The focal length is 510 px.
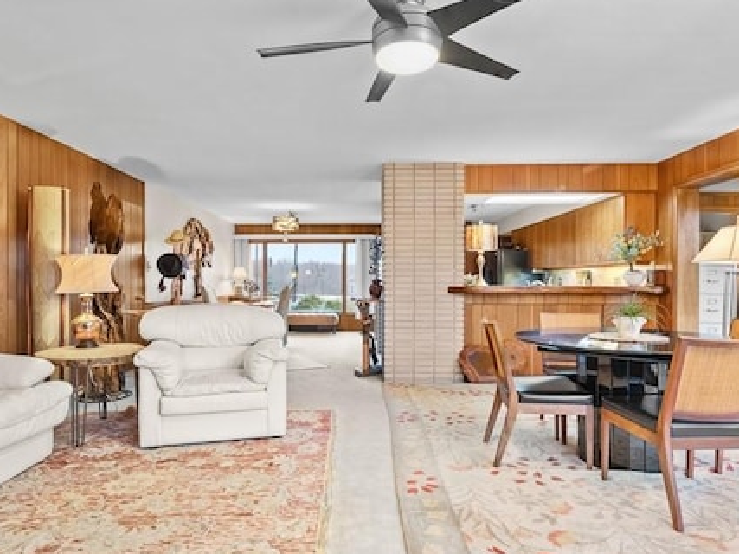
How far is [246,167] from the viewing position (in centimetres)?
573

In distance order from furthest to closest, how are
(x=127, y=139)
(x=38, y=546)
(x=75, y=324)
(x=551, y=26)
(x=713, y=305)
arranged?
(x=713, y=305)
(x=127, y=139)
(x=75, y=324)
(x=551, y=26)
(x=38, y=546)

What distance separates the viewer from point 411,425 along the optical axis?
3.76 metres

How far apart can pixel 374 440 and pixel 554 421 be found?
4.26ft

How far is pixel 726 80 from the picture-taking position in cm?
341

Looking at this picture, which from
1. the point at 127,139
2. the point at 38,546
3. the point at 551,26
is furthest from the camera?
the point at 127,139

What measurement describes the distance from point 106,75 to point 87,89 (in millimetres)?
337

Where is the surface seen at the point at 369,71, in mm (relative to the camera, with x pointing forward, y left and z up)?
(3183, 4, 1249)

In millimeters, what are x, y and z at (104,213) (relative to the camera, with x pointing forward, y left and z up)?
(5245, 2758, 649)

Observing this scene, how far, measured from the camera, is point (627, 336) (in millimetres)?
3044

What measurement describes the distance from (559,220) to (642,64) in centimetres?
459

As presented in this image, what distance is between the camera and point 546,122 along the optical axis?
13.9 feet

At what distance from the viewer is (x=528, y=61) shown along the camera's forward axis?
3.09 meters

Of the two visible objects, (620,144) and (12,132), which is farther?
(620,144)

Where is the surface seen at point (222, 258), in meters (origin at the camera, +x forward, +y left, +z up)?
(9.83, 2.87, 0.34)

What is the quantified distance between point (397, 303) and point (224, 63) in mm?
3115

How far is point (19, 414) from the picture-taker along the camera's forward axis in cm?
256

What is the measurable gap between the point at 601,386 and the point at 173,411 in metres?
2.60

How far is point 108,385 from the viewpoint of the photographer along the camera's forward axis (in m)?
4.59

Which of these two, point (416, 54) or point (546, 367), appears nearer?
point (416, 54)

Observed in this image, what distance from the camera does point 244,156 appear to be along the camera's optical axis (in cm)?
527

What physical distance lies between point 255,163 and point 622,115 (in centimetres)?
353

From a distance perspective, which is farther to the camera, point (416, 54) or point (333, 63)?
point (333, 63)
